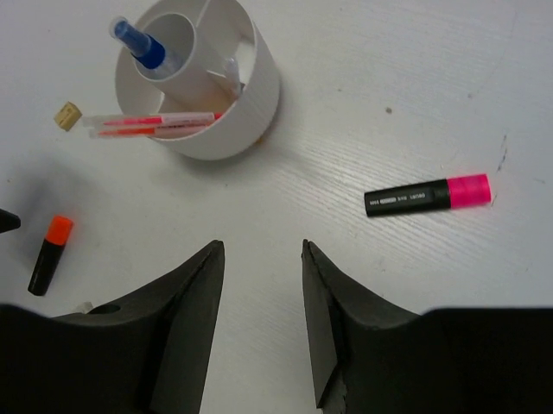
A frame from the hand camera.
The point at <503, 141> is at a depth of 30.0 centimetres.
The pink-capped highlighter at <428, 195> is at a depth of 29.9 centimetres.
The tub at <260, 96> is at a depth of 30.6 centimetres.
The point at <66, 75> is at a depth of 48.1 centimetres.
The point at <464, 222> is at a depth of 30.1 centimetres.
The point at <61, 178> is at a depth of 45.9 centimetres.
